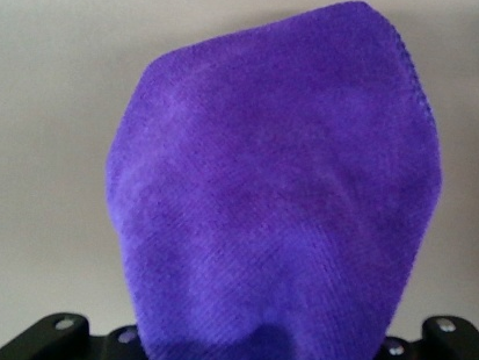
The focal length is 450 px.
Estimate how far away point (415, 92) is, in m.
0.135
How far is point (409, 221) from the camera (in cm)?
11.9
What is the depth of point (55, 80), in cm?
21.2
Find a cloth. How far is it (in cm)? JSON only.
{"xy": [274, 164], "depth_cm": 11.6}
